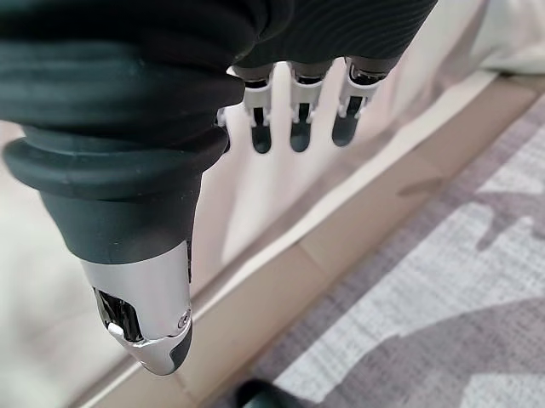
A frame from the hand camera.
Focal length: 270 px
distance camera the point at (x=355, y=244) 33.7 centimetres
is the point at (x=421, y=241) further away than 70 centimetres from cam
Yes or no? no
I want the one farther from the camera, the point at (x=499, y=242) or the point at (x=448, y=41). the point at (x=499, y=242)
